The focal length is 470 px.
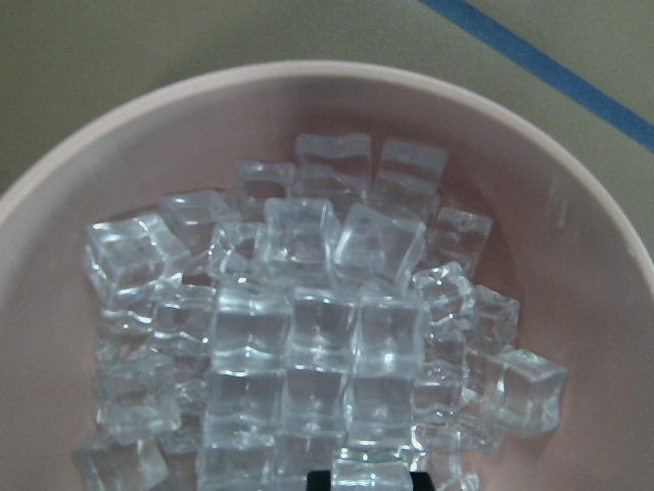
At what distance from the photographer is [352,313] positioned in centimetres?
15.4

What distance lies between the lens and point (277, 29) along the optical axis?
7.78 inches

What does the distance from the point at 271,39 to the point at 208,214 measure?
8.5cm

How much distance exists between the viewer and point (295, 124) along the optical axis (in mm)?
142

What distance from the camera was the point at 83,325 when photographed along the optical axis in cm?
16.2

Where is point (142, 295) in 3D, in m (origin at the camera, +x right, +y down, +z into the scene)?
(-0.062, 0.017, 0.158)

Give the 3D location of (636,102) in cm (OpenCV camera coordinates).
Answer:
(14.1, -6.5, 21.5)

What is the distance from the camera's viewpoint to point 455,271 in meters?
0.170

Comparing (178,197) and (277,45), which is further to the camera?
(277,45)

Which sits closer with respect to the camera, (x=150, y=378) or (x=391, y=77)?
(x=391, y=77)

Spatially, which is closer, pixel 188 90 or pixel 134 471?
pixel 188 90

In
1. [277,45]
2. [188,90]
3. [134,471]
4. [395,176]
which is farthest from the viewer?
[277,45]

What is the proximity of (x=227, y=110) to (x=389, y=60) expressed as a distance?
108mm

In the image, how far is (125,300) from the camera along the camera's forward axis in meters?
0.156

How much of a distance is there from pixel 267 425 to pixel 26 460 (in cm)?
7.6

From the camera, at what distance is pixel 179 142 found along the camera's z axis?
13.1cm

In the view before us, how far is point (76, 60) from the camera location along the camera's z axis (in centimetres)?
19.3

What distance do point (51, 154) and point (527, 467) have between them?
18.5 centimetres

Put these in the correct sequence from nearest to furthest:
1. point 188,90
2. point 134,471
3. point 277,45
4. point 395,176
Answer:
point 188,90
point 395,176
point 134,471
point 277,45

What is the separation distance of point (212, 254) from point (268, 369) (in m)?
0.042

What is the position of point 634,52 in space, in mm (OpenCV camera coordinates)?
(138, -86, 212)

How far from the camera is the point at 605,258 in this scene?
13.2cm

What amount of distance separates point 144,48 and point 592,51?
0.194m
